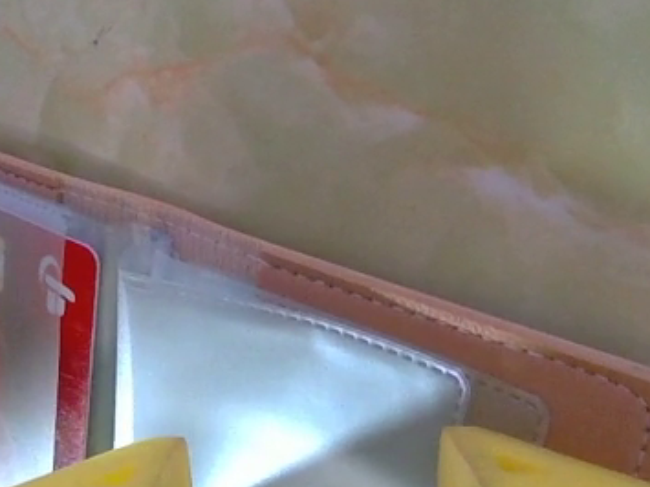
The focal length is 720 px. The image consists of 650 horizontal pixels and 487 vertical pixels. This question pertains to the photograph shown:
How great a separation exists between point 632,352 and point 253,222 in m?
0.057

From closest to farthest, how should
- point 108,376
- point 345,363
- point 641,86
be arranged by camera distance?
point 641,86, point 345,363, point 108,376

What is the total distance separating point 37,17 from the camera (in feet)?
0.419

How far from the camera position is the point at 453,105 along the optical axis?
0.308 ft

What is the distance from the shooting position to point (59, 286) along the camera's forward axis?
124 millimetres

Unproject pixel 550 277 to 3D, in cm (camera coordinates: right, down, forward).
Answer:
(2.9, 0.4, 9.3)

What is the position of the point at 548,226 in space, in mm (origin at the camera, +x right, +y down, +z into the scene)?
(28, -2, 91)

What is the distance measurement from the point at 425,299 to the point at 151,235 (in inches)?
1.82

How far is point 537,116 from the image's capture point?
0.292 feet

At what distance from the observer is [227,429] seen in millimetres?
117

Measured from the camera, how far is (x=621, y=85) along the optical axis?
0.084m

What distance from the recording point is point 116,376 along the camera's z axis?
0.124 metres

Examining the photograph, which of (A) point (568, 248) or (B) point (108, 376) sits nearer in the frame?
(A) point (568, 248)

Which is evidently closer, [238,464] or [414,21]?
[414,21]

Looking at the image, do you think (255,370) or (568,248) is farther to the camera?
(255,370)

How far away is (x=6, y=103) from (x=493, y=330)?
10.2 cm

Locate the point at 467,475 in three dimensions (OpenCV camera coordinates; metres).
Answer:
(0.015, 0.025, 0.080)

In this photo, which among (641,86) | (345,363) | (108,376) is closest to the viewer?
(641,86)

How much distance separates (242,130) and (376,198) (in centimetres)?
2.5

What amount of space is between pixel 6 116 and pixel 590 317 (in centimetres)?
11.2

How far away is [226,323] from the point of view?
112 mm

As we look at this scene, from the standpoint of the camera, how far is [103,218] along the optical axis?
0.119 meters
